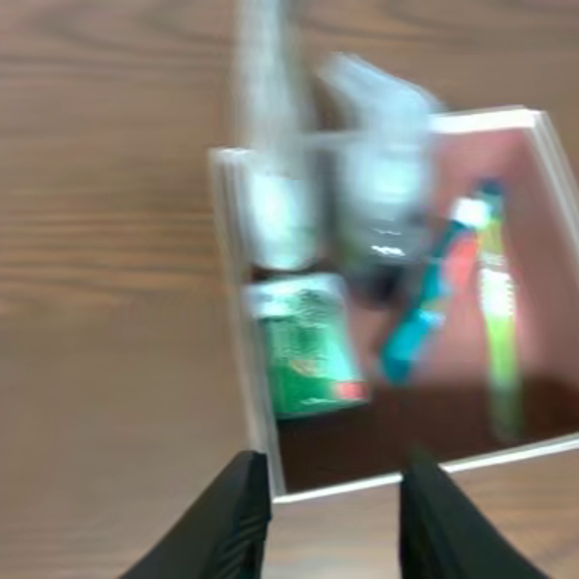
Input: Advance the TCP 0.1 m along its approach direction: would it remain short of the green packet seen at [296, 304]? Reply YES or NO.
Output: YES
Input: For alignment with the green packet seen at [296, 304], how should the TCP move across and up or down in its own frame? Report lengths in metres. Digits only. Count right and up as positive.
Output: (-0.015, -0.081)
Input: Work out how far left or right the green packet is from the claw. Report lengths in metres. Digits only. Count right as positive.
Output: -0.015
